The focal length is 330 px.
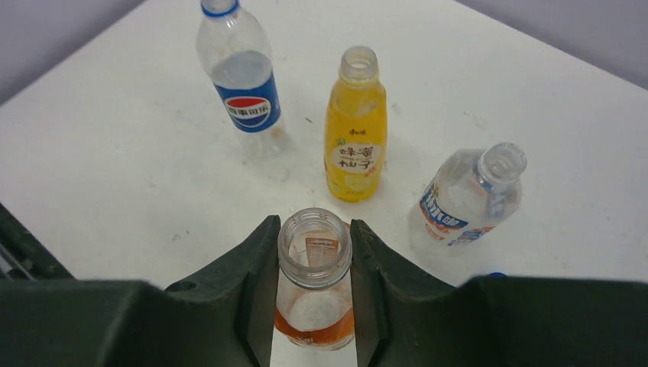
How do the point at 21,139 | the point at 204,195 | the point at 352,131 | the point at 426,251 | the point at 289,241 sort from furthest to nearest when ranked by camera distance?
the point at 21,139
the point at 204,195
the point at 426,251
the point at 352,131
the point at 289,241

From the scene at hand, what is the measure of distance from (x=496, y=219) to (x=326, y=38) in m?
0.408

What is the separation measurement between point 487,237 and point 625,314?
16.66 inches

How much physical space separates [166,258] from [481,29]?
1.952ft

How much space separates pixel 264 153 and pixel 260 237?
340 mm

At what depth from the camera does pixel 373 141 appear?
12.19 inches

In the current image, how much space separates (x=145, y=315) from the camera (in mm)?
40

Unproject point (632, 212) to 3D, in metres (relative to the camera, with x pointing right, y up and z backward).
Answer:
(0.401, -0.038, -0.422)

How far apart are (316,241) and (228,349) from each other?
0.075 m

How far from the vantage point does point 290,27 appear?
0.558 m

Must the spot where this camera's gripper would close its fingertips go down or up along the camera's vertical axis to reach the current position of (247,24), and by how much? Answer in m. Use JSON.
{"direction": "up", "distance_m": 0.155}

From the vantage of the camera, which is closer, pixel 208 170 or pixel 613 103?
pixel 208 170

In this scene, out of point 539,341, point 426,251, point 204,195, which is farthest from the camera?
point 204,195

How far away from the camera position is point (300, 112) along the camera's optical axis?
48.9cm

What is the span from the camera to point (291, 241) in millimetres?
135

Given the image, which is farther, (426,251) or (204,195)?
(204,195)

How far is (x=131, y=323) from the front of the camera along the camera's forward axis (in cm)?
3.7

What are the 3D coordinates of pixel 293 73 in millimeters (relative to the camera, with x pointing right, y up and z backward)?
(-44, 171, -518)

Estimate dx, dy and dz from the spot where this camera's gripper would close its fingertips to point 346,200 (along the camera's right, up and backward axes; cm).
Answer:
(3.4, -0.4, -26.9)

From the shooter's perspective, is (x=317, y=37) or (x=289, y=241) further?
(x=317, y=37)

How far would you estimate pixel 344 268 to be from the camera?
0.136m

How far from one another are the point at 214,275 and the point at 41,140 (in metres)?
0.552

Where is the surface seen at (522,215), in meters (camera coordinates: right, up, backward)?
(0.257, -0.042, -0.422)

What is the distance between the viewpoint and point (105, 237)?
416 millimetres

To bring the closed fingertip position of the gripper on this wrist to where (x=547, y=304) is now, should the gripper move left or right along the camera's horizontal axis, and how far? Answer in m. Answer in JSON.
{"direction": "right", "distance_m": 0.025}

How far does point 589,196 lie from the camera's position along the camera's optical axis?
432 mm

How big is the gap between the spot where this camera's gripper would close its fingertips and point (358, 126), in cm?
15.9
